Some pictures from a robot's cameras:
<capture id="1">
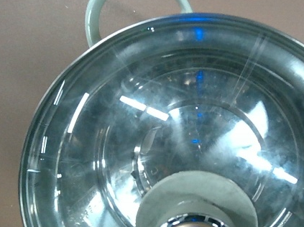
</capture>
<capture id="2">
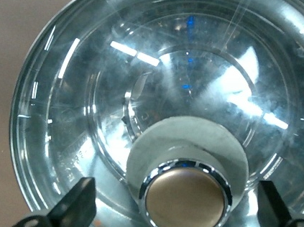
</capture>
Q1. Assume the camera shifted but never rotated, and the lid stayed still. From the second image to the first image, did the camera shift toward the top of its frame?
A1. yes

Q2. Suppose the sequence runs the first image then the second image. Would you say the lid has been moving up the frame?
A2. yes

